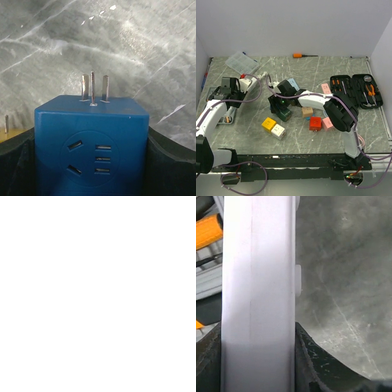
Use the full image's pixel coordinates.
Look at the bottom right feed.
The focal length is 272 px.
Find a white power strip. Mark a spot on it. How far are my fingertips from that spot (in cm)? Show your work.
Where the fingertips would meet: pixel (263, 325), depth ≈ 14.9 cm
White power strip: pixel (259, 236), depth ≈ 10.9 cm
Forward = object depth - fingertip depth = 10.9 - 14.9 = -4.0 cm
Right of the fingertips ≈ 0.0 cm
Down from the fingertips ≈ -4.0 cm
Straight-line distance = sqrt(forward^2 + right^2 + down^2) = sqrt((-4.0)^2 + 0.0^2 + (-4.0)^2) = 5.7 cm
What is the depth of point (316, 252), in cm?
23.4
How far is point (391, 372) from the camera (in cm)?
24.3
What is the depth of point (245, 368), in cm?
10.7
